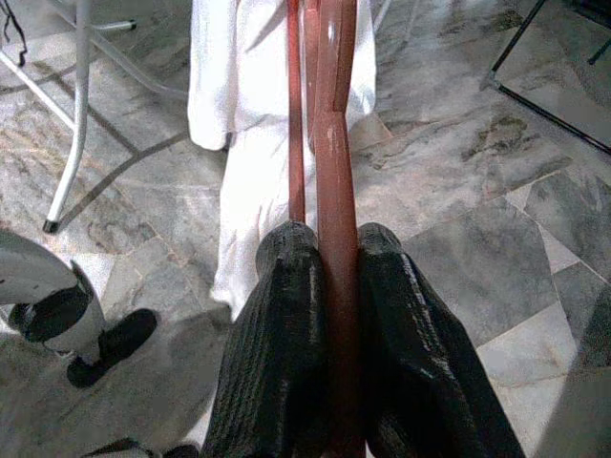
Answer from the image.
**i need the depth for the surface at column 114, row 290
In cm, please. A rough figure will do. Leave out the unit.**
82

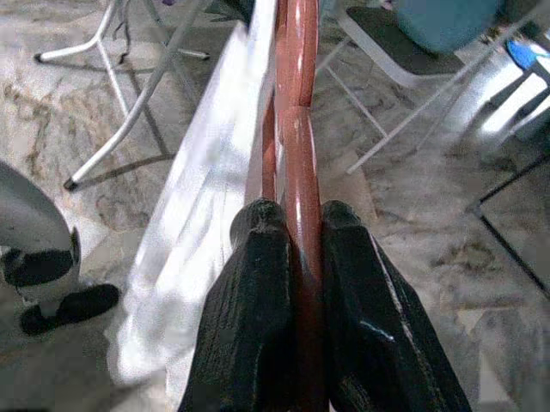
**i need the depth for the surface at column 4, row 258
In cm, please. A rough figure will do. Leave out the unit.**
46

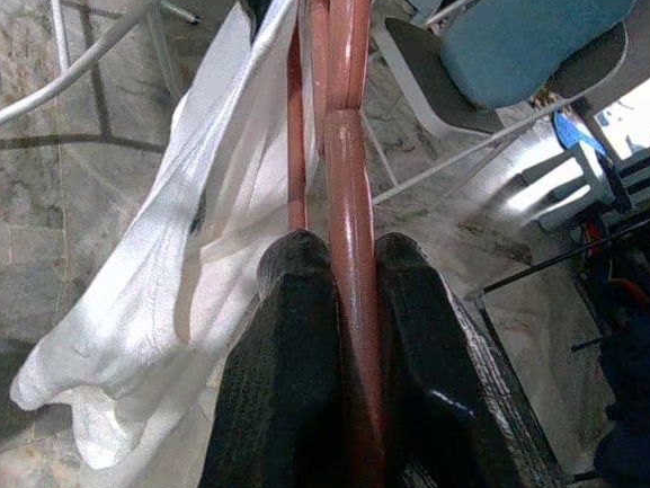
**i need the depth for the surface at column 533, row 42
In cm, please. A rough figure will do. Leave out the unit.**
101

